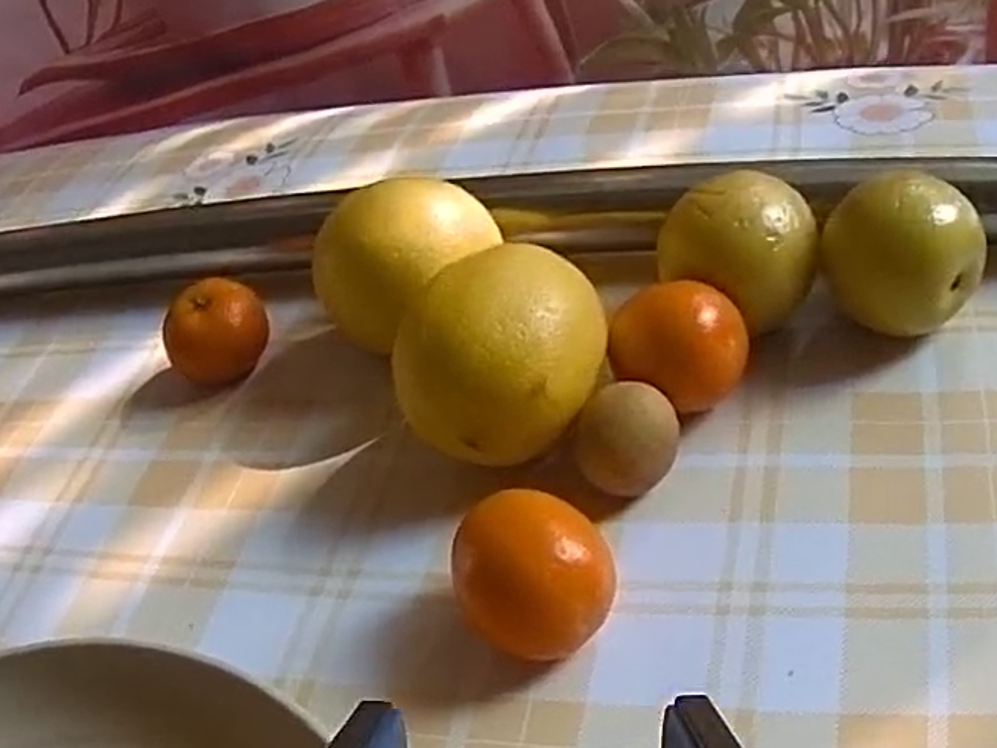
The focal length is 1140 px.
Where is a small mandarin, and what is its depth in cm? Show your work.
Pixel: (218, 332)
Edge pixels: (215, 277), (215, 391)
Span in the image = 391 - 277 = 114 px
Real span ≈ 3.7 cm
Depth = focal length × real span / span in the image = 1140 × 3.7 / 114 = 37.0 cm
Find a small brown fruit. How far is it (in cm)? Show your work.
Pixel: (628, 438)
Edge pixels: (574, 477), (669, 406)
Span in the image = √((669 - 574)² + (477 - 406)²) = 119 px
Real span ≈ 3.0 cm
Depth = focal length × real span / span in the image = 1140 × 3.0 / 119 = 28.7 cm
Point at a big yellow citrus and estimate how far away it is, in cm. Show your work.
Pixel: (499, 354)
Edge pixels: (431, 446), (566, 260)
Span in the image = √((566 - 431)² + (446 - 260)²) = 230 px
Real span ≈ 5.9 cm
Depth = focal length × real span / span in the image = 1140 × 5.9 / 230 = 29.2 cm
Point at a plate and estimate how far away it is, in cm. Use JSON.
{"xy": [40, 735], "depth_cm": 25.3}
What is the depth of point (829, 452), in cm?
28.7
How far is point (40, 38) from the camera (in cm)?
64.9
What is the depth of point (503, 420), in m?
0.281
